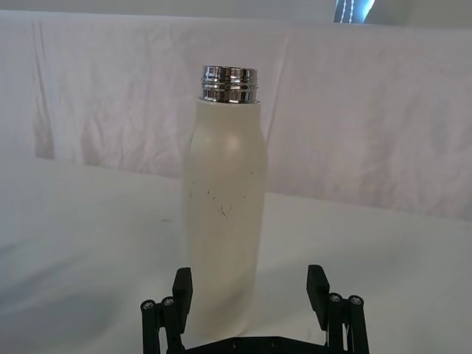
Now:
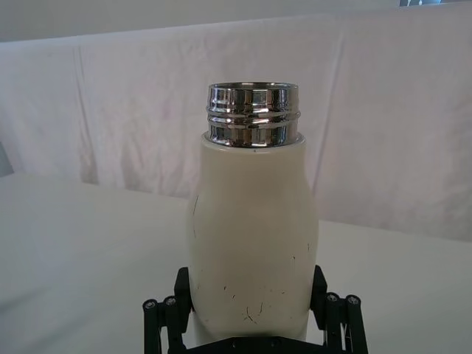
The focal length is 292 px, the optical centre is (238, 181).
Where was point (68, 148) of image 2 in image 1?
[21, 124]
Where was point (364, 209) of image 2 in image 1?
[301, 185]
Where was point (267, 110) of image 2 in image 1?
[239, 81]
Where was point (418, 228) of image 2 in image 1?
[342, 201]
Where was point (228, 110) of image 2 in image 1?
[215, 80]
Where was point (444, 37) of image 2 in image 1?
[361, 49]
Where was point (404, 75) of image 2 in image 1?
[333, 76]
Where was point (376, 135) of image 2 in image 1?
[312, 123]
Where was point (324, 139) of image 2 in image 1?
[270, 125]
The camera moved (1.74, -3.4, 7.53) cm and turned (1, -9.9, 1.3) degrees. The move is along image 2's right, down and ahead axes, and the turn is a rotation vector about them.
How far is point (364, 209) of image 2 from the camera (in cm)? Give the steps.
Same point in image 1: (301, 185)
Lens distortion: small
Corrected for the turn = (301, 185) rotated by (-1, 9.9, -1.3) degrees = (357, 188)
Parallax in y = 188 - 209 = -21 px
Pixels from centre = 188 - 181 = 7 px
Depth = (focal length · move down - pixels from centre · move ahead) / parallax = (292 · (-3.4) - 7 · 7.53) / (-21) = (-992.8 - 52.71) / (-21) = -1045.51 / (-21) = 49.8 cm
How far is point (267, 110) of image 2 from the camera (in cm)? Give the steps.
Same point in image 1: (239, 81)
Lens distortion: small
Corrected for the turn = (239, 81) rotated by (-1, 9.9, -1.3) degrees = (288, 85)
Parallax in y = 85 - 110 = -25 px
Pixels from centre = 85 - 181 = -96 px
Depth = (focal length · move down - pixels from centre · move ahead) / parallax = (292 · (-3.4) - (-96) · 7.53) / (-25) = (-992.8 - (-722.88)) / (-25) = -269.92 / (-25) = 10.8 cm
